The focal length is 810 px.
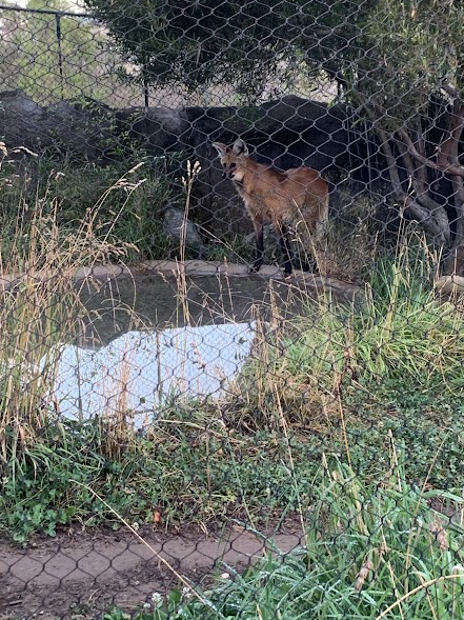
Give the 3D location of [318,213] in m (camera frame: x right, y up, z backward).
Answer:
(0.67, 0.75, -6.23)

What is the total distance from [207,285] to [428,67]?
2300 mm

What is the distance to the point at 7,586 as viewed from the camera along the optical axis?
7.97 ft

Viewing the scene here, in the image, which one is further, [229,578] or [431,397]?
[431,397]

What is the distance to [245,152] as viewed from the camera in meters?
6.55

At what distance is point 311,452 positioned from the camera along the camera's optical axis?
2951 millimetres

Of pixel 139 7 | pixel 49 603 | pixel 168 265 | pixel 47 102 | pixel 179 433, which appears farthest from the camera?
pixel 168 265

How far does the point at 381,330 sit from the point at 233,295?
1.50 m

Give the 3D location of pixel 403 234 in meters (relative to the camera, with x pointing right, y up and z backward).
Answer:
(1.05, 0.46, -4.88)

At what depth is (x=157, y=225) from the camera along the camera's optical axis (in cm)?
646

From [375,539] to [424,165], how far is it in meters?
3.31

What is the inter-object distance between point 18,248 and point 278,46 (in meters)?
1.56

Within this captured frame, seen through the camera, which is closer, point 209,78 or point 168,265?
point 209,78

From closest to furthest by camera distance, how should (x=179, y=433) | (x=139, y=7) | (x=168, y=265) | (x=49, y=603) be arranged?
1. (x=49, y=603)
2. (x=179, y=433)
3. (x=139, y=7)
4. (x=168, y=265)

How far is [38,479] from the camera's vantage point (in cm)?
282

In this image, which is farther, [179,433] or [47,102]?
[47,102]

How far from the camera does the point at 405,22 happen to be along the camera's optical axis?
11.8 ft

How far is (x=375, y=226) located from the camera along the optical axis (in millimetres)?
5619

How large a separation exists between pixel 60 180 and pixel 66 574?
360 cm

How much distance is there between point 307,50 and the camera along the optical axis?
3.74 meters

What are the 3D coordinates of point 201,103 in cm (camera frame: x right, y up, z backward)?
(-18, 123, -474)

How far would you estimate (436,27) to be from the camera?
145 inches

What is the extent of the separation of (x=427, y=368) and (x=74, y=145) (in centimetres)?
372
